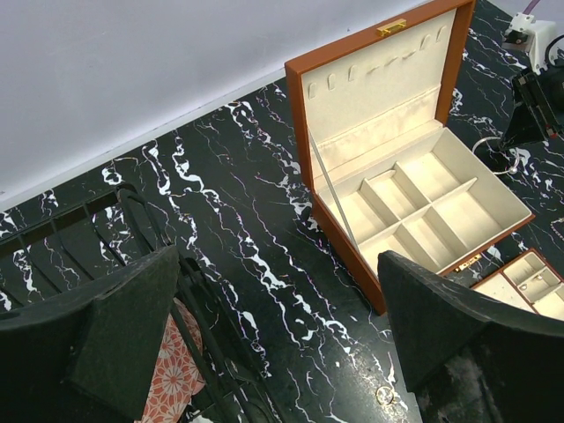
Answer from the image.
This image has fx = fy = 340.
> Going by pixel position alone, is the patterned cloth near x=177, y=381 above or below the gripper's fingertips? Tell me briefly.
The patterned cloth near x=177, y=381 appears below the gripper's fingertips in the picture.
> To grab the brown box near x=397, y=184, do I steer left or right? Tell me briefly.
Hmm, right.
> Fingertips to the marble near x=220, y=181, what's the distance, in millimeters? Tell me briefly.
I estimate 404 mm.
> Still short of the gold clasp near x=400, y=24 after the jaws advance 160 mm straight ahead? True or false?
true
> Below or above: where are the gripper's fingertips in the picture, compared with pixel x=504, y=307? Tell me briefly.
The gripper's fingertips appear above pixel x=504, y=307 in the picture.
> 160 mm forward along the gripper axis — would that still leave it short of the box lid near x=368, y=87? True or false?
true
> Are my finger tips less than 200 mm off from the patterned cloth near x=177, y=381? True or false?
true
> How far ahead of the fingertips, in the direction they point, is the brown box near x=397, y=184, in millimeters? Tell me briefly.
The brown box near x=397, y=184: 289 mm.
